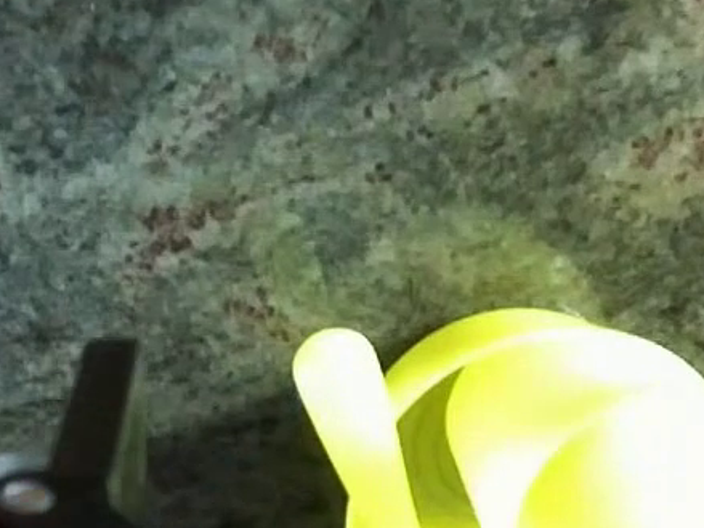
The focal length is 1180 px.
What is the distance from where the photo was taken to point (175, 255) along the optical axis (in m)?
0.355

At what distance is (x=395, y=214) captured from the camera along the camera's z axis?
0.365 metres

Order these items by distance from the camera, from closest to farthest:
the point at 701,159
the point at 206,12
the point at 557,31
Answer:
the point at 206,12 → the point at 557,31 → the point at 701,159

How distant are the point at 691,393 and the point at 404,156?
10.7cm

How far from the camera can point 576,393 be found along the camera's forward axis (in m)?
0.320

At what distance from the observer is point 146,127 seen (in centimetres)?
34.1

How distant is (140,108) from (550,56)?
12.3 cm

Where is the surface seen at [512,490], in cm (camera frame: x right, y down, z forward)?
(4.1, 5.9, 31.2)

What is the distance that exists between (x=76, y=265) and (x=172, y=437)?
0.217ft

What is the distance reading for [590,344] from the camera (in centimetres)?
33.7

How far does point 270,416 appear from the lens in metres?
0.380

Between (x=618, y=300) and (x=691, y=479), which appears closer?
(x=691, y=479)

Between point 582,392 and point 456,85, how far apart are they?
0.099 metres

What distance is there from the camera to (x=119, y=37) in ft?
1.083

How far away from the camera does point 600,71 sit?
1.192ft

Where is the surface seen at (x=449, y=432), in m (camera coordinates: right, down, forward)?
(0.030, 0.053, 0.377)

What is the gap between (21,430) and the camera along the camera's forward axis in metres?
0.364

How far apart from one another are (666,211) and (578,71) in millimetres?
56

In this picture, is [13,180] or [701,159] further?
[701,159]

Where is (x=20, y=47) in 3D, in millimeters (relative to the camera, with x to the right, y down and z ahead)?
(-94, -61, 325)

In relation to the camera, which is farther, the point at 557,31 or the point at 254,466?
the point at 254,466

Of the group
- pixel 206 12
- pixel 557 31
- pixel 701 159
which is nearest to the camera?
pixel 206 12

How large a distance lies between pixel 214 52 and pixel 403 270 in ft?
0.299
